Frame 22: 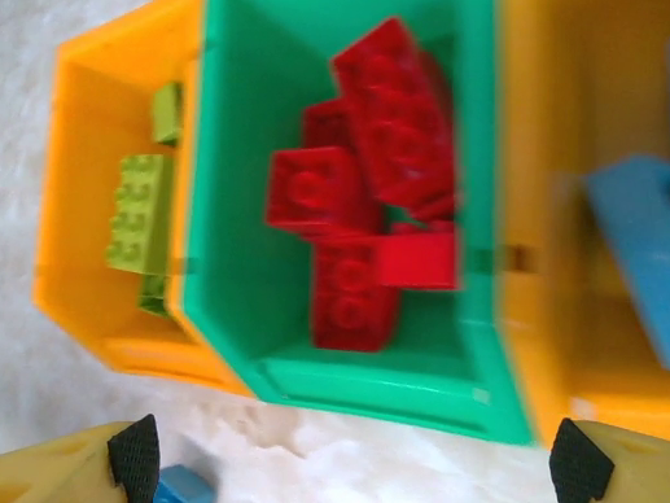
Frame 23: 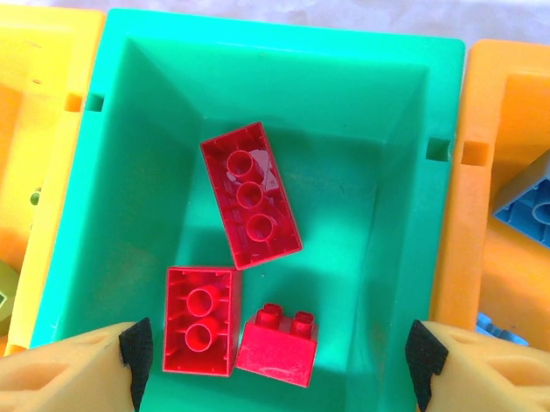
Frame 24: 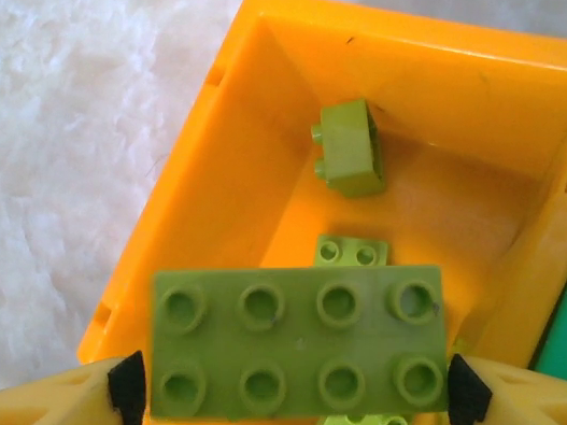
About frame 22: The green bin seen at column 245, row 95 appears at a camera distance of 20.9 cm.
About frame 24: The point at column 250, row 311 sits 8.8 cm from the camera.
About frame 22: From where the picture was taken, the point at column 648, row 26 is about 18.0 cm away.
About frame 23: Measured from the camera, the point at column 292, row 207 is 18.4 cm away.
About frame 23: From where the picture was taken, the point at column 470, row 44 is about 17.7 cm away.
